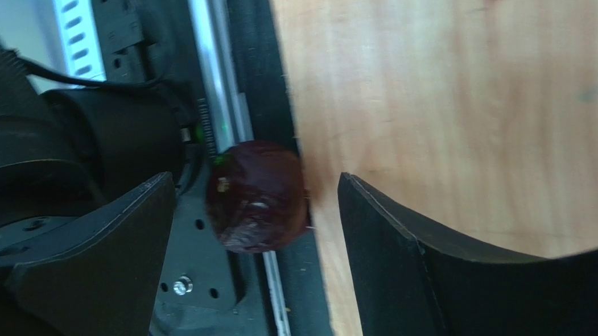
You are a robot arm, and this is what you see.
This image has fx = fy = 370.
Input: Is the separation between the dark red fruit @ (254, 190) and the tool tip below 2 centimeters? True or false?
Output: true
